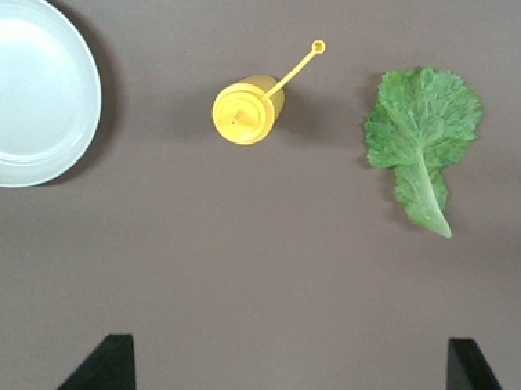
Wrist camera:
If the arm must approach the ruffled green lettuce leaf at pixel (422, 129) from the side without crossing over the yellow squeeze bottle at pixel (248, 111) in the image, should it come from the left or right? right
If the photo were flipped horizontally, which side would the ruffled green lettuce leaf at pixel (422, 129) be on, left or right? left
